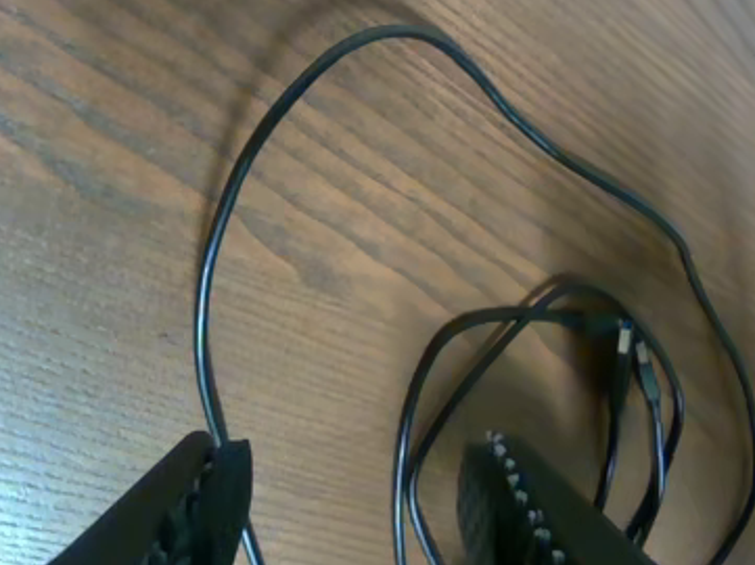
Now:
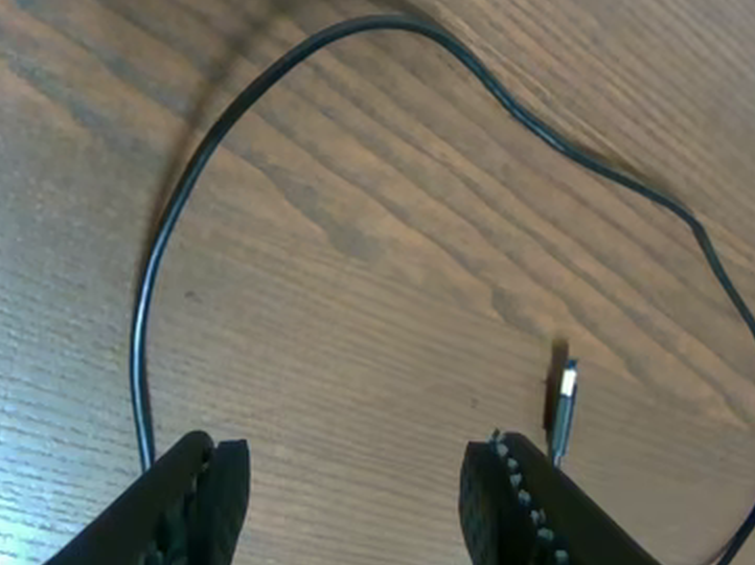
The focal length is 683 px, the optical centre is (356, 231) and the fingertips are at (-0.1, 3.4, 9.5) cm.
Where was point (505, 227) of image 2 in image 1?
[474, 259]
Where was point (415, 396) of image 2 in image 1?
[389, 430]
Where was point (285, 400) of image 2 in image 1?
[259, 437]
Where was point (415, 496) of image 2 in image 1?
[393, 530]
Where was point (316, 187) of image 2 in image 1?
[286, 226]
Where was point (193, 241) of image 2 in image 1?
[165, 283]
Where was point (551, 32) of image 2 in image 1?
[513, 69]
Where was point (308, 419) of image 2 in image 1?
[283, 456]
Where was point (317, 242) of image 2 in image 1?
[288, 280]
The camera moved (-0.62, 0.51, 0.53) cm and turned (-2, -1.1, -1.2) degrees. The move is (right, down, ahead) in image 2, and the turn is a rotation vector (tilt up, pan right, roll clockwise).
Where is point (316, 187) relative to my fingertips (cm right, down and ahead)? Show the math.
Match in image 1: (286, 226)
Lens distortion: small, but the parallax is too slight for a reliable depth
Depth by eye: about 24.3 cm
Right of the camera = (x - centre x) * depth / focal length = (316 - 356) * 24.3 / 683 = -1.4 cm
Down from the camera = (y - centre y) * depth / focal length = (187 - 231) * 24.3 / 683 = -1.6 cm
Offset = (right, down, depth) - fingertips = (-1.4, -1.6, 24.3) - (-0.1, 3.4, 9.5) = (-1.3, -5.0, 14.8) cm
Is that point where the fingertips would close? no
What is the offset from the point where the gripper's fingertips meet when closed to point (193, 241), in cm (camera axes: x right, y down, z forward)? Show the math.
Match in image 1: (165, 283)
Lens distortion: small
Without the rotation = (165, 283) rotated by (2, 1.1, 1.2) degrees = (179, 255)
Disparity in x = 179 - 193 = -14 px
Pixels from centre = 179 - 356 = -177 px
Depth = (focal length * move right - pixels from centre * move ahead) / disparity = (683 * (-0.62) - (-177) * 0.53) / (-14) = (-423.46 - (-93.81)) / (-14) = -329.65 / (-14) = 23.5 cm
Right of the camera = (x - centre x) * depth / focal length = (193 - 356) * 23.5 / 683 = -5.6 cm
Down from the camera = (y - centre y) * depth / focal length = (241 - 231) * 23.5 / 683 = 0.3 cm
Offset = (right, down, depth) - fingertips = (-5.6, 0.3, 23.5) - (-0.1, 3.4, 9.5) = (-5.5, -3.1, 14.0) cm
Is that point where the fingertips would close? no
